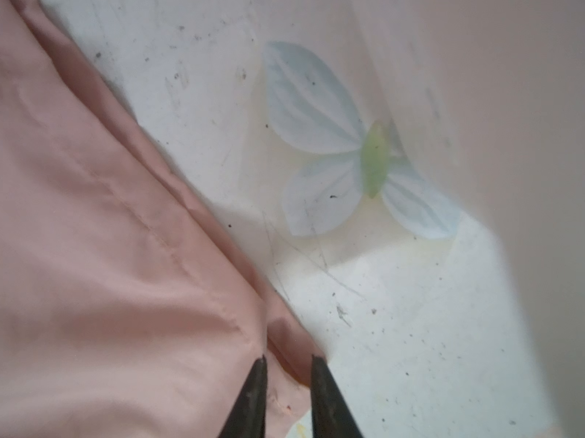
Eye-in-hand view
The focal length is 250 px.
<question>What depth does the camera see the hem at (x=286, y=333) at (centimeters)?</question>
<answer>13.0 centimeters.</answer>
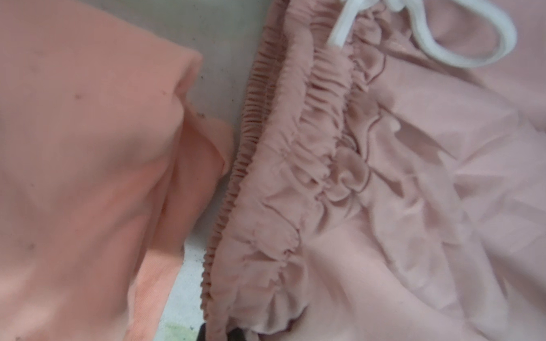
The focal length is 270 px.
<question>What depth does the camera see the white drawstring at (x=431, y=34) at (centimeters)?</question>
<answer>12.7 centimeters.</answer>
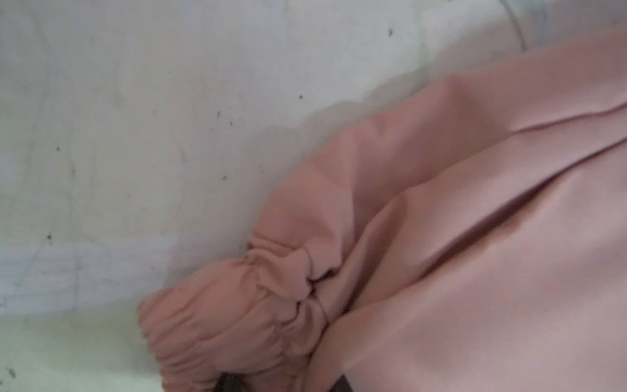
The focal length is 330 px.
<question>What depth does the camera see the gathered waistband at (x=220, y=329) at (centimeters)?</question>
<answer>8.6 centimeters.</answer>
